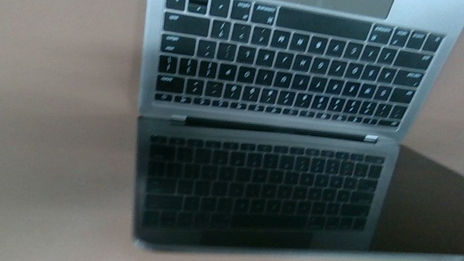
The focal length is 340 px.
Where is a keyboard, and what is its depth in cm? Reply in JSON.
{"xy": [240, 54], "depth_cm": 31.2}
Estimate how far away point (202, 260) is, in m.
0.448
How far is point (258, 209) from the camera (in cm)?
20.1
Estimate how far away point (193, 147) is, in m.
0.286
